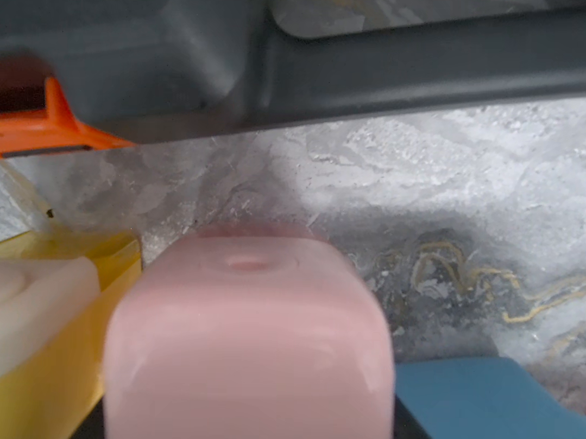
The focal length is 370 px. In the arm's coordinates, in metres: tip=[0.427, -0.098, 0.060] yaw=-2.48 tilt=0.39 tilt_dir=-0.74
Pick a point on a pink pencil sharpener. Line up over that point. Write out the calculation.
Pink pencil sharpener: at (247, 360)
Where the gripper would land: (252, 393)
Offset right in the image: about 0.001 m
Offset up in the image: about 0.024 m
Image right, in the arm's axes = (cos(yaw), sin(yaw)) = (cos(-2.48), sin(-2.48)) = (-0.789, -0.614)
Image up, in the arm's axes = (-sin(yaw), cos(yaw)) = (0.614, -0.789)
Move = offset right * image right + offset up * image up = 0.001 * (-0.789, -0.614) + 0.024 * (0.614, -0.789) = (0.014, -0.020) m
New position = tip + move = (0.427, -0.098) + (0.014, -0.020) = (0.441, -0.118) m
Distance to move = sqrt(0.014^2 + (-0.020)^2) = 0.024 m
Lined up to begin with (within 0.02 m)? 0.024 >= 0.02, so no
